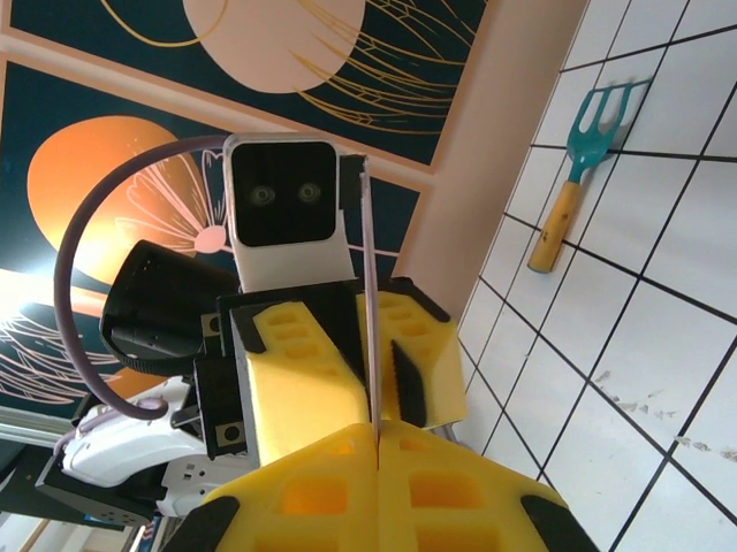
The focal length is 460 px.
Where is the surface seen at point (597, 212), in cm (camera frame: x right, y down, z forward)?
(22.8, -6.8, 45.0)

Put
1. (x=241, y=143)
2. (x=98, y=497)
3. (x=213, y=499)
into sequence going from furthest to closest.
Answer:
(x=98, y=497) > (x=241, y=143) > (x=213, y=499)

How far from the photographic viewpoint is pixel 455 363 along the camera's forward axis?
14.1 centimetres

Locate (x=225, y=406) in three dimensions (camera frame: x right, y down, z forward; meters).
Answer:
(-0.058, 0.051, 0.183)

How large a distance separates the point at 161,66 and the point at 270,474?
2.314 feet

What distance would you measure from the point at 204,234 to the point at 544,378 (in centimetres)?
52.3

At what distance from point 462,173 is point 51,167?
612mm

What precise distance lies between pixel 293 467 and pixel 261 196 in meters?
0.127

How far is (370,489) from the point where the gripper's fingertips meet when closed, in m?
0.028

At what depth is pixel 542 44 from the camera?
2.080ft

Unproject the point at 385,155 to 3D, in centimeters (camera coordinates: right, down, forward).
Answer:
(2.6, -19.2, 69.7)

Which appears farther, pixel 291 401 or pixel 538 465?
pixel 538 465

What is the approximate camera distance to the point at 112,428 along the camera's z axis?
38.0cm

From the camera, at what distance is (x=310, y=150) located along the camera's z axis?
0.583 ft

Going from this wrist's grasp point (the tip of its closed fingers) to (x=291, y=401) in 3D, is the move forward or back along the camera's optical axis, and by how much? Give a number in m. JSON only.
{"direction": "forward", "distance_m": 0.027}

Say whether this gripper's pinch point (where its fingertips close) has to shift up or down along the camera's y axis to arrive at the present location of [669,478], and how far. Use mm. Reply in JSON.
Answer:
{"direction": "down", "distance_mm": 98}

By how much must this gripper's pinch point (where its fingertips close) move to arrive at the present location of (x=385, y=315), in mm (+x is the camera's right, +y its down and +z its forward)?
(4, -23, 59)

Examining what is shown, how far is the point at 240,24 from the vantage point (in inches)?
24.69

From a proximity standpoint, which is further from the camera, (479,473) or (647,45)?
(647,45)

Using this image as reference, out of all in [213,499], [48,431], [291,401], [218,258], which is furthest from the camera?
[48,431]

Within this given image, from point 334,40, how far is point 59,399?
0.750m

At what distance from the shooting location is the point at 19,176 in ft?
2.158

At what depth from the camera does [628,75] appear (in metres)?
0.459

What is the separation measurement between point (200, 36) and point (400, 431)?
69.6 cm

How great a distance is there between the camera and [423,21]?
0.644 m

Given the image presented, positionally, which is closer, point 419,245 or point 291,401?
point 291,401

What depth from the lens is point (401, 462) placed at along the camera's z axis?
72 mm
